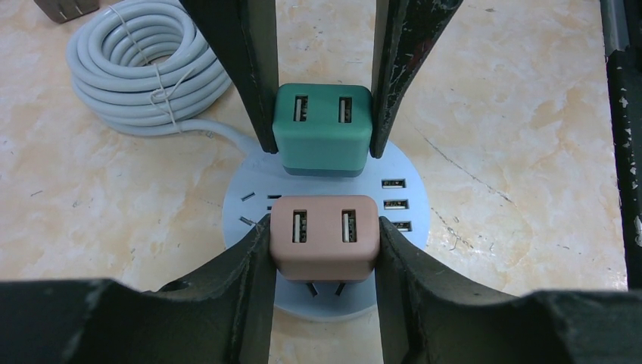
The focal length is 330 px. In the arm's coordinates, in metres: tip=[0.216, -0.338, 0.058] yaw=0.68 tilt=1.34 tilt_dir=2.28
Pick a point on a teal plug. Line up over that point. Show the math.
Teal plug: pixel (322, 127)
Where the gripper would land: (326, 224)
Offset right in the image ≈ 0.002 m
Offset up in the image ≈ 0.027 m
Image right, in the arm's axes = (cos(yaw), sin(yaw)) = (cos(0.68), sin(0.68)) = (0.778, 0.629)
Image up, in the arm's axes = (-sin(yaw), cos(yaw)) = (-0.629, 0.778)
Move = offset right × image right + offset up × image up = 0.002 × (0.778, 0.629) + 0.027 × (-0.629, 0.778) = (-0.015, 0.022) m
Target = tip + move = (0.216, -0.338) + (-0.015, 0.022) = (0.201, -0.316) m
Length of the move = √((-0.015)² + 0.022²) = 0.027 m
Lined up before moving (within 0.02 m)? 0.027 ≥ 0.02, so no
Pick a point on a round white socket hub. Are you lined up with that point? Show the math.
Round white socket hub: pixel (388, 181)
Where the gripper would land: (326, 224)
Offset right in the image ≈ 0.032 m
Offset up in the image ≈ 0.030 m
Image right, in the arm's axes = (cos(yaw), sin(yaw)) = (cos(0.68), sin(0.68)) = (0.778, 0.629)
Image up, in the arm's axes = (-sin(yaw), cos(yaw)) = (-0.629, 0.778)
Move = offset right × image right + offset up × image up = 0.032 × (0.778, 0.629) + 0.030 × (-0.629, 0.778) = (0.006, 0.043) m
Target = tip + move = (0.216, -0.338) + (0.006, 0.043) = (0.222, -0.295) m
Length of the move = √(0.006² + 0.043²) = 0.043 m
Lined up (within 0.02 m)? 0.043 ≥ 0.02, so no
